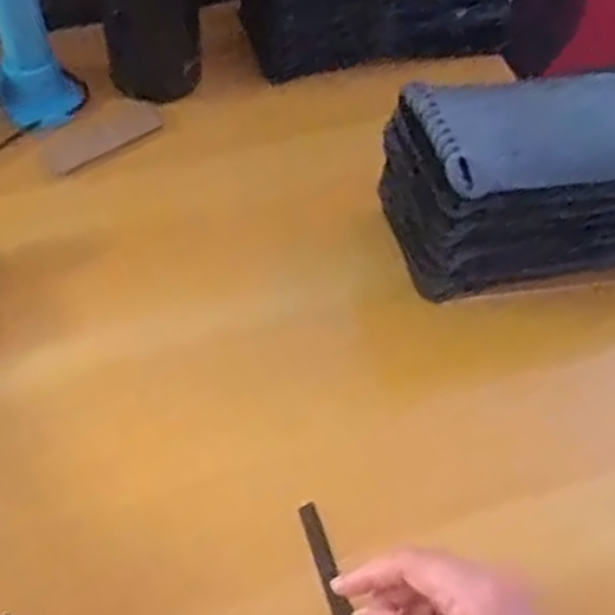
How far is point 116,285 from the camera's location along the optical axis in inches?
23.01

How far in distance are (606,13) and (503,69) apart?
75.5cm

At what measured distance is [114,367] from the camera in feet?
1.819

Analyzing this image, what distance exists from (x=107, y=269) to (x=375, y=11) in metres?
0.282

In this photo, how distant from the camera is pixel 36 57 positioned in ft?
2.076

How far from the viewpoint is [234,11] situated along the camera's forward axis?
69.6 cm

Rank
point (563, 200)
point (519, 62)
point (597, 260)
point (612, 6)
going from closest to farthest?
point (563, 200)
point (597, 260)
point (519, 62)
point (612, 6)

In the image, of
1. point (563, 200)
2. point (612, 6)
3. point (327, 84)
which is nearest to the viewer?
point (563, 200)

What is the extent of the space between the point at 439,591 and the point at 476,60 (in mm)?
437

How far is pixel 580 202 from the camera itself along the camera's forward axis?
0.533m

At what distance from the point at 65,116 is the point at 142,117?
0.056 m

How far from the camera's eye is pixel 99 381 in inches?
21.43

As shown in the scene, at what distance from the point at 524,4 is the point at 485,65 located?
0.912 feet

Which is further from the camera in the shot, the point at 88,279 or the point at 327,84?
the point at 327,84

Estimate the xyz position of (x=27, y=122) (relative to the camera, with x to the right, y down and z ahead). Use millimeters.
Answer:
(-206, -136, 652)

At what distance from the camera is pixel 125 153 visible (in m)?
0.634

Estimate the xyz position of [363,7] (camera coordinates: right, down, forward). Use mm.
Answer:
(42, -226, 667)

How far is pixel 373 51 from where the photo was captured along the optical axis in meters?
0.679

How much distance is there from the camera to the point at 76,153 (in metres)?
0.621

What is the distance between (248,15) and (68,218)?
22.3cm

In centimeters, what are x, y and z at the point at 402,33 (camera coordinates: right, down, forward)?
(7.3, -21.0, 68.0)

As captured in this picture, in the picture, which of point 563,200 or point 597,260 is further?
point 597,260

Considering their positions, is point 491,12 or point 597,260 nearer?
point 597,260
